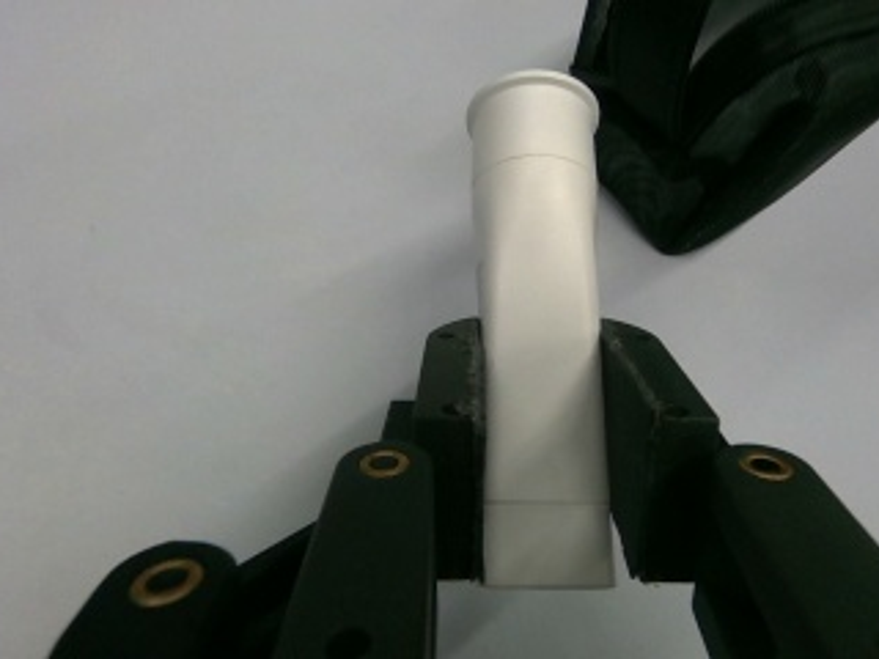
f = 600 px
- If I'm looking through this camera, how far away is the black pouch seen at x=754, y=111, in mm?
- Roughly 131 millimeters
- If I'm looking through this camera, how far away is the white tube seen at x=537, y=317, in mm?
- Roughly 98 millimeters
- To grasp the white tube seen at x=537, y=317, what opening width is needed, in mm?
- Roughly 19 millimeters
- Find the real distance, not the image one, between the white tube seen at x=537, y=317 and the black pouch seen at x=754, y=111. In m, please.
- Roughly 0.076 meters
